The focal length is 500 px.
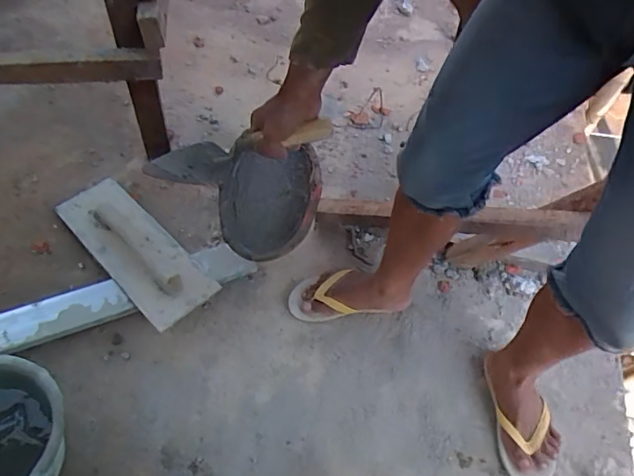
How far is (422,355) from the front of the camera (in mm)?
1017

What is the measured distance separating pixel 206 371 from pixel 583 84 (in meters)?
0.795

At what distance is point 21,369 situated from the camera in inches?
32.53

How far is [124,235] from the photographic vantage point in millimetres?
1056

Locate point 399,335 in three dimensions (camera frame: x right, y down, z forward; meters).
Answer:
(0.172, 0.204, 1.040)

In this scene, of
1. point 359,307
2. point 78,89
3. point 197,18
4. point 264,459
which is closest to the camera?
point 264,459

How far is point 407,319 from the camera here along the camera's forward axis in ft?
3.456

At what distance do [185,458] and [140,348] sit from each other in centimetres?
23.7

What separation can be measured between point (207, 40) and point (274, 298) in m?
0.850

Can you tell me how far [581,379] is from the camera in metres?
1.021

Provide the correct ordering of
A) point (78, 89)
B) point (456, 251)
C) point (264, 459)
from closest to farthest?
point (264, 459), point (456, 251), point (78, 89)

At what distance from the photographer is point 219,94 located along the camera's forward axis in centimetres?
136.9

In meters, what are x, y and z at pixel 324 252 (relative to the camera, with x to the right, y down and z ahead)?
(0.016, 0.032, 1.132)

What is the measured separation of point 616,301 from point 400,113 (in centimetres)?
87.5

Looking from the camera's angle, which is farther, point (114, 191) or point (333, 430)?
point (114, 191)

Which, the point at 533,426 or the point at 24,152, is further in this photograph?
the point at 24,152

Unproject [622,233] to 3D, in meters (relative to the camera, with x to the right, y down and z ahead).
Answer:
(0.348, -0.005, 0.572)

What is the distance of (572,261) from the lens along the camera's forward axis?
68.0cm

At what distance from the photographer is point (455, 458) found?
0.927 meters

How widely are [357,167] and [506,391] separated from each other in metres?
0.630

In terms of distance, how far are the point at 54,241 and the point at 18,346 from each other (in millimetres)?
270

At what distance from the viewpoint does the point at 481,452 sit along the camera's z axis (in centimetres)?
93.5

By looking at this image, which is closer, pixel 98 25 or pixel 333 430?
pixel 333 430
